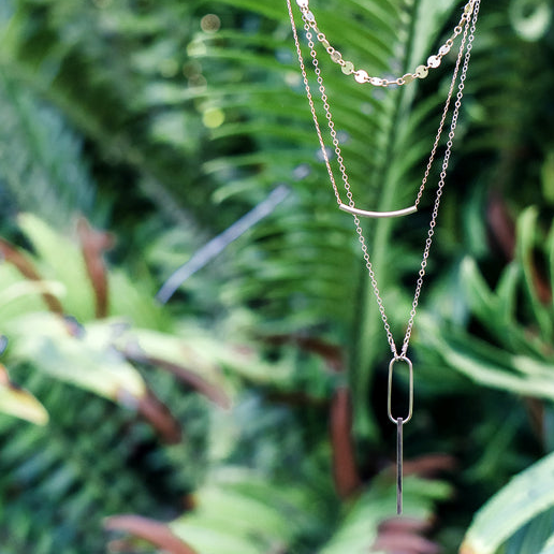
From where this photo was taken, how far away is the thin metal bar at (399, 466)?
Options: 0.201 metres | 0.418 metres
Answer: 0.418 metres
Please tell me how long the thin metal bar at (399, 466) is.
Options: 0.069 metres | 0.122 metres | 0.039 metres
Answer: 0.039 metres
